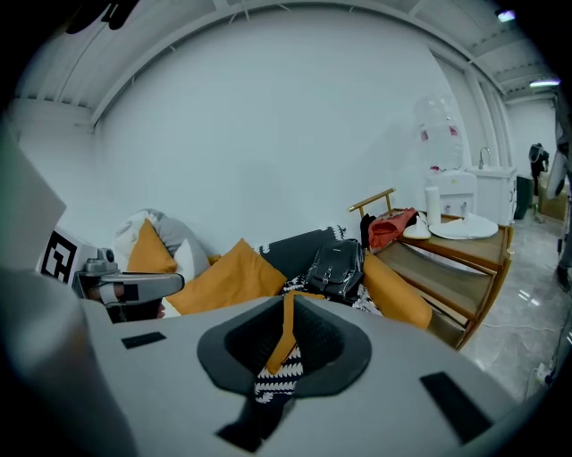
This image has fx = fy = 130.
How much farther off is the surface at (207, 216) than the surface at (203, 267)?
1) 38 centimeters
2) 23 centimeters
2) 23 centimeters

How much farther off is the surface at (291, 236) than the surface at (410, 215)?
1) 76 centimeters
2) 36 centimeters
2) 36 centimeters

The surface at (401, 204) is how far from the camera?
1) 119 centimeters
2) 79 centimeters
2) 79 centimeters

